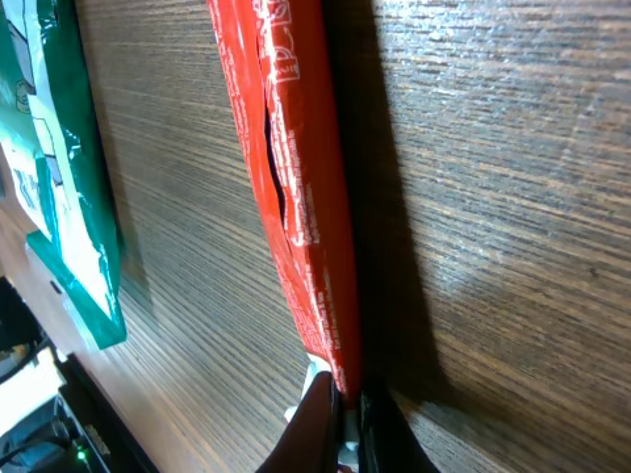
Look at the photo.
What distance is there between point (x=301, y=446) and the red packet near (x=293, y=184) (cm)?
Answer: 4.1
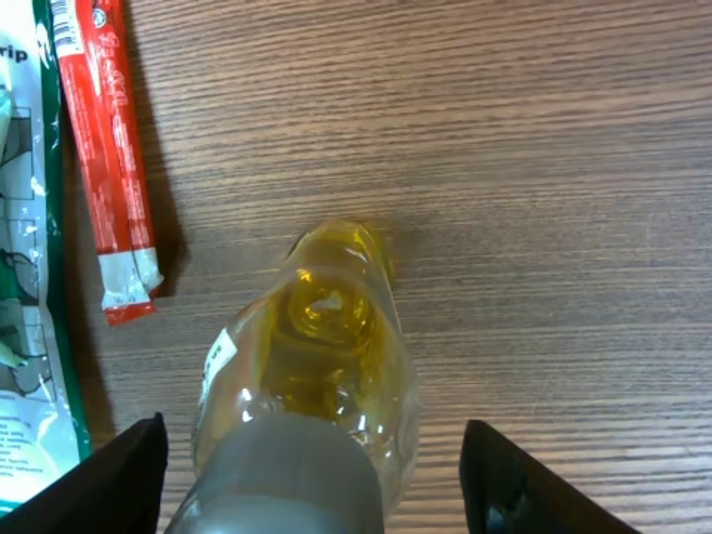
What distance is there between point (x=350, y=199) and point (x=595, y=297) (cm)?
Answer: 11.3
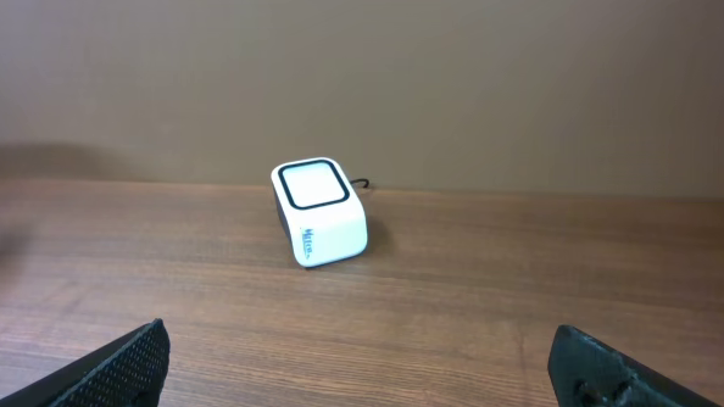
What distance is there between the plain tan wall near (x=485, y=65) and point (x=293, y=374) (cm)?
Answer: 44.9
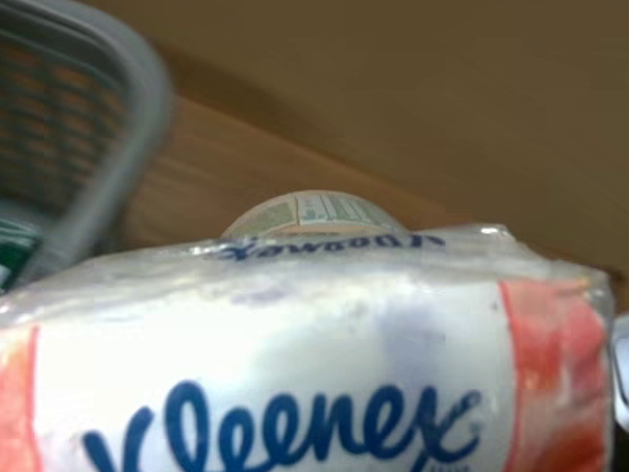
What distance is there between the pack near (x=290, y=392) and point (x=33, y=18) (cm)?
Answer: 34.6
